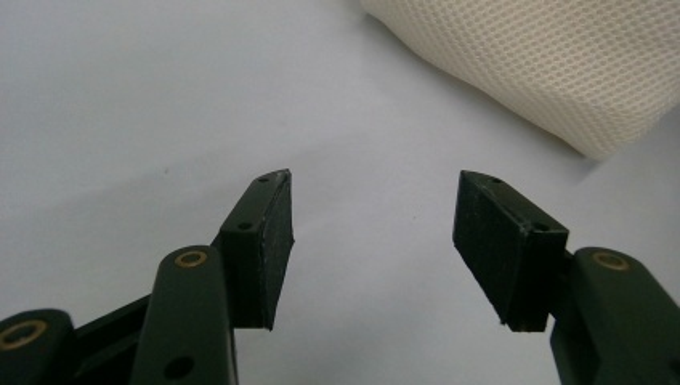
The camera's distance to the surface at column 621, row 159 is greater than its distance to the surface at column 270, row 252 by 15.8 centimetres.
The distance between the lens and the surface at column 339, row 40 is 20.2 centimetres.
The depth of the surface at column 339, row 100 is 18.7 centimetres.
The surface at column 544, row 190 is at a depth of 20.7 centimetres.
